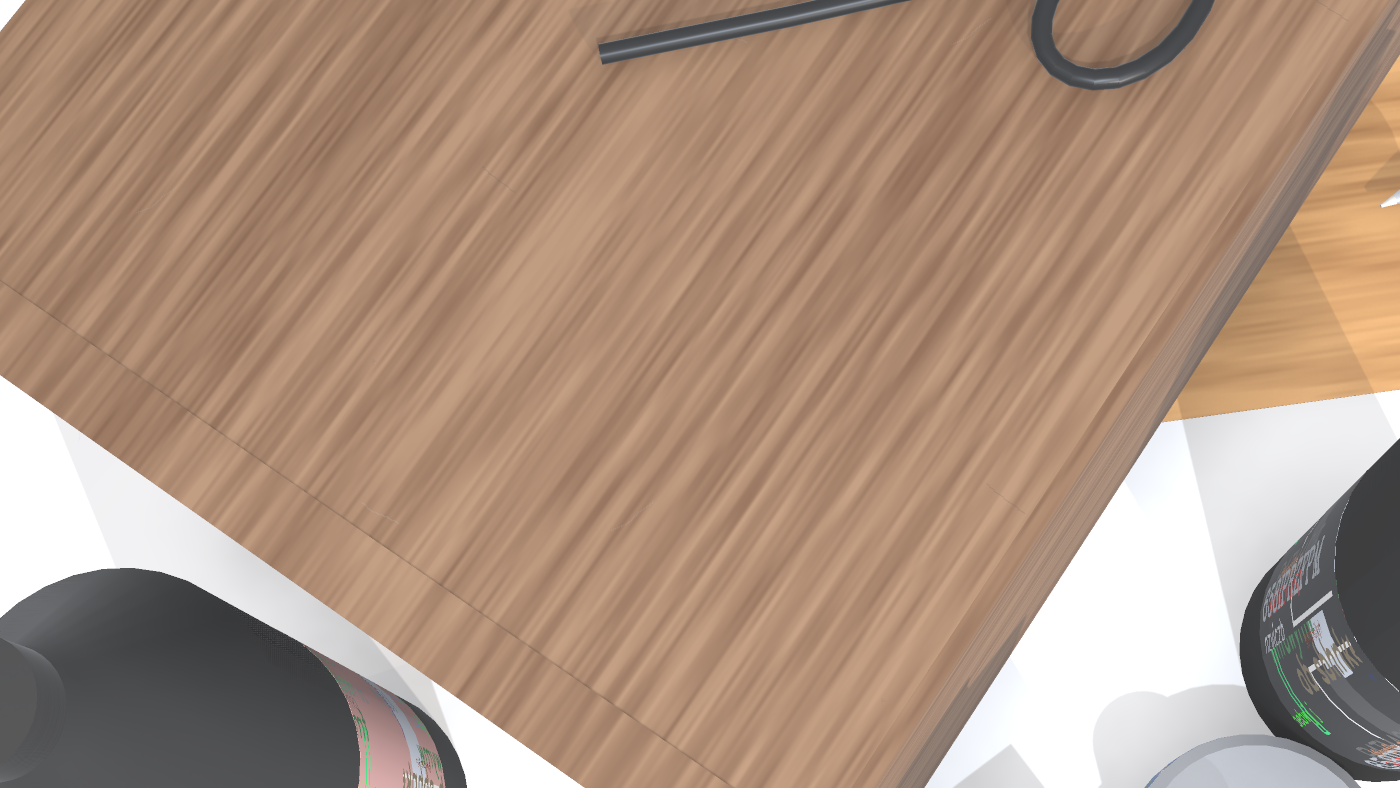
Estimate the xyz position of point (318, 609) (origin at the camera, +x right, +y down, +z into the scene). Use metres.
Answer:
(-0.141, 0.080, 0.738)

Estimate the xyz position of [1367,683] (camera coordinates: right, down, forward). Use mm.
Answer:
(188, 82, 563)

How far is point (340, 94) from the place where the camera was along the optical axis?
46.0 centimetres

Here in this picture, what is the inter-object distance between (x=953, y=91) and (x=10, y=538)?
0.46m

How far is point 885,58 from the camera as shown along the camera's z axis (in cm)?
45.1

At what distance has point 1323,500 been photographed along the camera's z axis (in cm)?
71.6

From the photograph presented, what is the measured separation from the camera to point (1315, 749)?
668 mm

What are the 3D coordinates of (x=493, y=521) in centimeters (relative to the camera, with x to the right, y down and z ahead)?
(-4.4, 2.7, 43.0)

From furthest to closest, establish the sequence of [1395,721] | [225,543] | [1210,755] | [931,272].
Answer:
[225,543], [1210,755], [1395,721], [931,272]

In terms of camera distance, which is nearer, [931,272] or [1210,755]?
[931,272]

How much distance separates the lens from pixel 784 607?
1.375 ft

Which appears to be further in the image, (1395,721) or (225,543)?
(225,543)

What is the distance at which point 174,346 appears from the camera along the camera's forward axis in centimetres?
44.7

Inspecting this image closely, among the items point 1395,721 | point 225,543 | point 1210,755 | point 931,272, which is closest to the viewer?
point 931,272

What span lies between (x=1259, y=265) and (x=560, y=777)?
0.31 meters

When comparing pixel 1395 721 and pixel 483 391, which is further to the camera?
pixel 1395 721

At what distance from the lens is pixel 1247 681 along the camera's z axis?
697 millimetres

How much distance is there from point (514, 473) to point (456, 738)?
1.021 ft

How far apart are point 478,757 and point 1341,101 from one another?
0.38 m

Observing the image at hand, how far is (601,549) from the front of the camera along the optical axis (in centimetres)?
42.6

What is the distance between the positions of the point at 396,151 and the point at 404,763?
0.24 m

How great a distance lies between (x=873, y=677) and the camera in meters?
0.41

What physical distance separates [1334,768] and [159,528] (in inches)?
16.89
